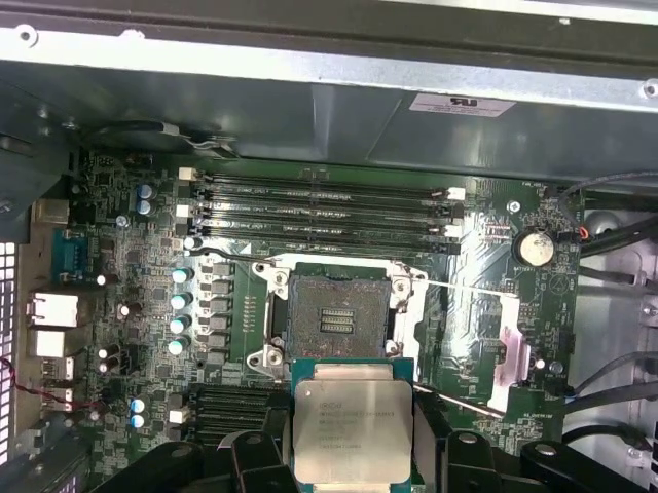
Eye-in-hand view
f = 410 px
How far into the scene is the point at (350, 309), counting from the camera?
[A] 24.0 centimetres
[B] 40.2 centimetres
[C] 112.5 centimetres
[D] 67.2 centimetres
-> [A] 24.0 centimetres
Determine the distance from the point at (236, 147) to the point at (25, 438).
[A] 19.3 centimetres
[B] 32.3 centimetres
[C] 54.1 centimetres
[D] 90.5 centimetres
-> [A] 19.3 centimetres
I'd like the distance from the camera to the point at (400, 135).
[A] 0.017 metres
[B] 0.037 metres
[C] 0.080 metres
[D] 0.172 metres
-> [D] 0.172 metres
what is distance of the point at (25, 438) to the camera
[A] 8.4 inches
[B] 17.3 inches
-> [A] 8.4 inches
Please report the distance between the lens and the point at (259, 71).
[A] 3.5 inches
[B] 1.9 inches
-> [A] 3.5 inches
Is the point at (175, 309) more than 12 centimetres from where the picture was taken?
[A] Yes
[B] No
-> [A] Yes
